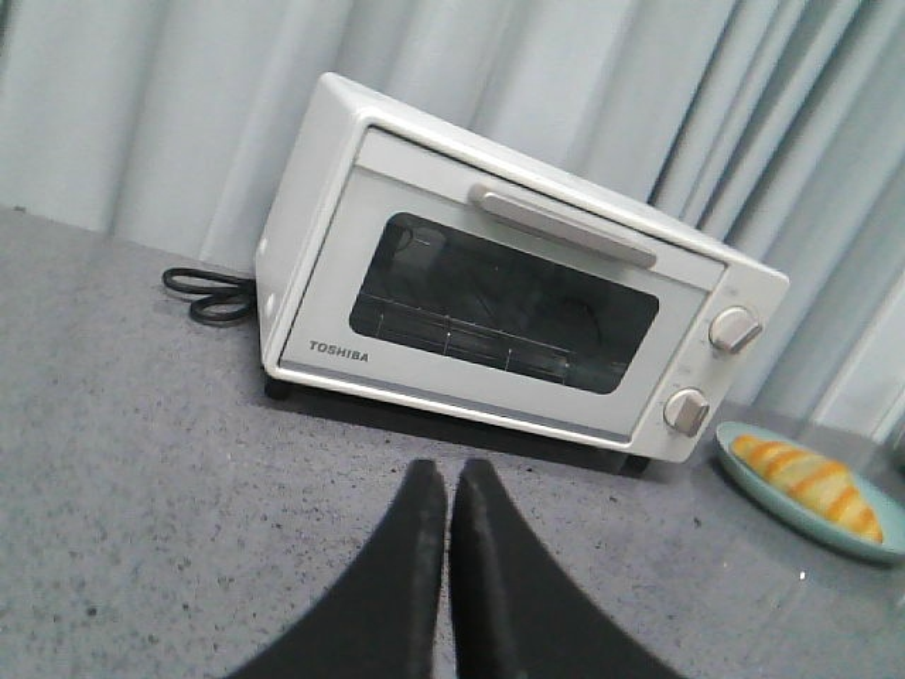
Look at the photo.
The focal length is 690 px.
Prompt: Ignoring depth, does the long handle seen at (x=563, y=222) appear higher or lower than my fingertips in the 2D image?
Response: In the 2D image, the long handle seen at (x=563, y=222) appears higher than the fingertips.

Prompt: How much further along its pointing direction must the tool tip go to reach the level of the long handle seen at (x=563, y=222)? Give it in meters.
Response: It's 0.338 meters.

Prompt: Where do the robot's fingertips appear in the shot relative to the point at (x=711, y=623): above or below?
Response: The robot's fingertips appear above the point at (x=711, y=623) in the shot.

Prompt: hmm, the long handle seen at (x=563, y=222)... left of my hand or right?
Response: Hmm, right.

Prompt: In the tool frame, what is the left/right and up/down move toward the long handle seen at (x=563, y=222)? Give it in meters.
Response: You'd move 0.075 meters to the right and 0.031 meters down.

